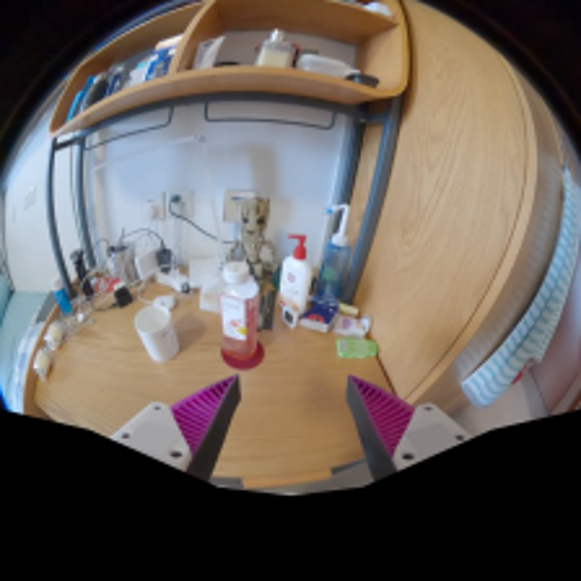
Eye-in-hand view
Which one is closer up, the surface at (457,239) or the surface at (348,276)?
The surface at (457,239).

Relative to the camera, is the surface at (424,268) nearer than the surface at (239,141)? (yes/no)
Yes.

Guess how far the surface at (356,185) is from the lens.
About 21.7 inches.

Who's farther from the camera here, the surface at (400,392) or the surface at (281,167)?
The surface at (281,167).

